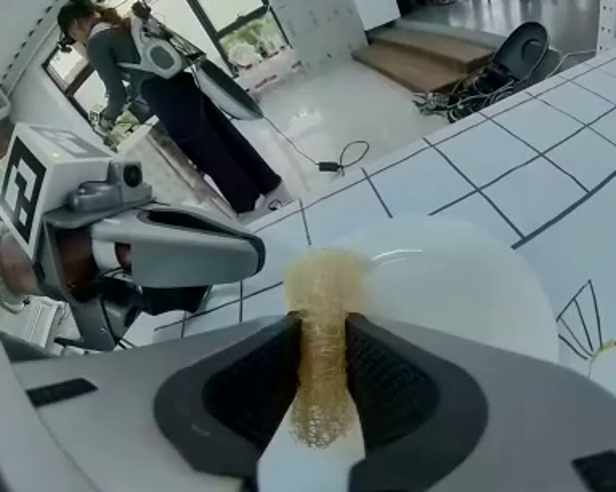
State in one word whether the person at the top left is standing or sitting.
Standing

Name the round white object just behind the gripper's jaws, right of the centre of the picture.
A white plate or shallow dish

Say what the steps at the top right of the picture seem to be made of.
They seem to be made of brown wood.

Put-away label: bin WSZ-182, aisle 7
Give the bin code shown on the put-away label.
WSZ-182

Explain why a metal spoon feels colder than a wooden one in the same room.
Metal conducts heat away from your hand faster than wood does.

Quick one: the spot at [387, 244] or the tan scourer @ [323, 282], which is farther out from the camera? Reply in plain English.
Of the pair the tan scourer @ [323, 282] and the spot at [387, 244], the one farther out is the spot at [387, 244].

